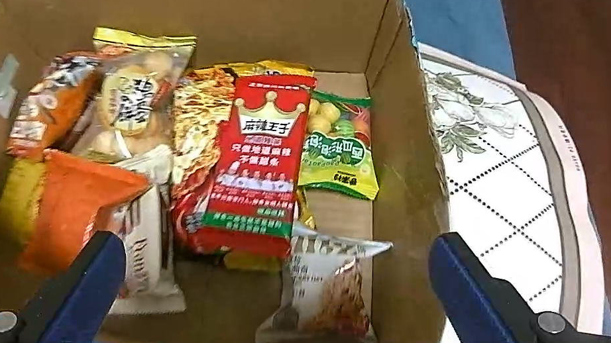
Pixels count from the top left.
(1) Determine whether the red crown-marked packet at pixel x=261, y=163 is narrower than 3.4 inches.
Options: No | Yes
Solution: Yes
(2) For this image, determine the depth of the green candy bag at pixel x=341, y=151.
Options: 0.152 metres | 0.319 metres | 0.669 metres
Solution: 0.319 metres
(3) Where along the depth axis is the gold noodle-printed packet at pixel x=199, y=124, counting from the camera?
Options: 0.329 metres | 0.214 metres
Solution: 0.329 metres
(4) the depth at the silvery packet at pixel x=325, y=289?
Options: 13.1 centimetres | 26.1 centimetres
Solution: 26.1 centimetres
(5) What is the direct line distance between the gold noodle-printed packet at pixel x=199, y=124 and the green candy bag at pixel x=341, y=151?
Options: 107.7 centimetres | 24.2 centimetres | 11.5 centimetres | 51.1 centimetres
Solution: 11.5 centimetres
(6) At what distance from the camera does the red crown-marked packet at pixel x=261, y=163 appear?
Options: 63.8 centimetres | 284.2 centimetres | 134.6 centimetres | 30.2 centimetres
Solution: 30.2 centimetres
